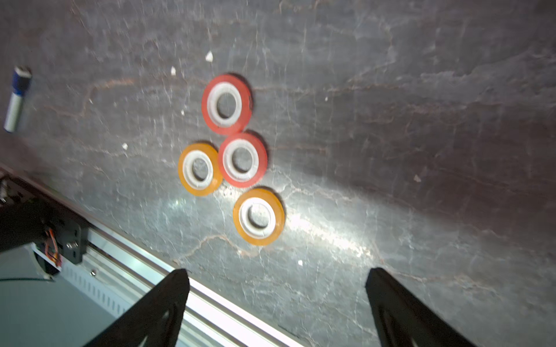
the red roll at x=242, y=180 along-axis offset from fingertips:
11.0 centimeters
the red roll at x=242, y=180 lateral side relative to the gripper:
left
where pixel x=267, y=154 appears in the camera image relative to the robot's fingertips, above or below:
above
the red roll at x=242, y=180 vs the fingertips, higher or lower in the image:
higher
